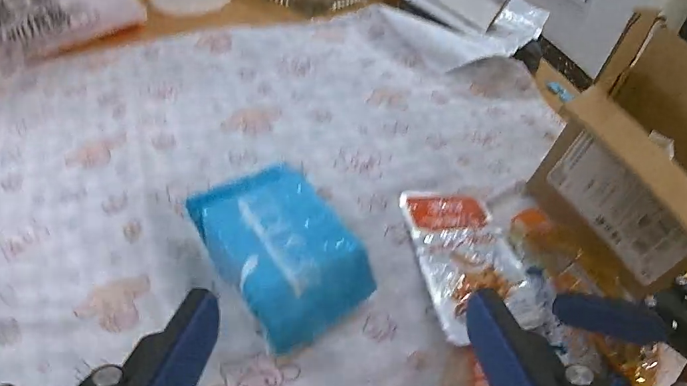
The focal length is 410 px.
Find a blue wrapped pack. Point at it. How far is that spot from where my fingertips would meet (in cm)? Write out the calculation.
Where the fingertips would meet: pixel (342, 291), depth ~ 13.1 cm
Blue wrapped pack: pixel (282, 254), depth ~ 20.3 cm
Ahead = object depth - fingertip depth = 20.3 - 13.1 = 7.2 cm
Right of the fingertips ~ -3.0 cm
Down from the fingertips ~ 0.0 cm
Distance = sqrt(ahead**2 + right**2 + down**2) = sqrt(7.2**2 + (-3.0)**2 + 0.0**2) = 7.8 cm
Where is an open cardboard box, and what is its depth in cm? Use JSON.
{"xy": [651, 161], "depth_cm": 19.8}
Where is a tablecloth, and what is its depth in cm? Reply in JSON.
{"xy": [80, 201], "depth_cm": 24.0}
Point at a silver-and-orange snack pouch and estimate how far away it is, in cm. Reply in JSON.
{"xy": [462, 261], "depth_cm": 26.0}
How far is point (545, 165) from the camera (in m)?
0.31
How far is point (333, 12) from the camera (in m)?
0.49
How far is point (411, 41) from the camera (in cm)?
44.7
